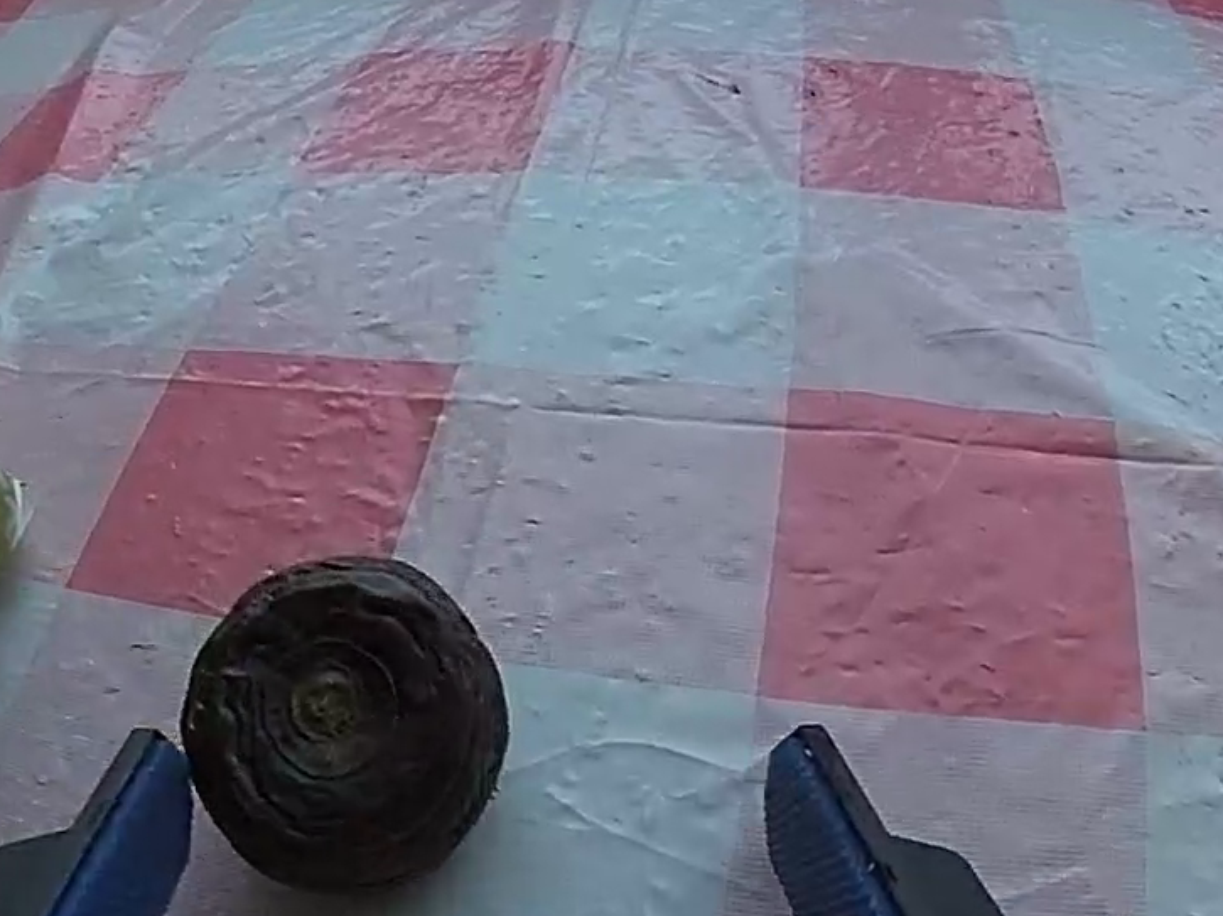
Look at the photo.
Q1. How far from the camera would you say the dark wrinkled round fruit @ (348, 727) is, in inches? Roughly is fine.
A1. 5 inches

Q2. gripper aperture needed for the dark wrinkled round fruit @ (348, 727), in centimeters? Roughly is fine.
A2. 4 centimeters

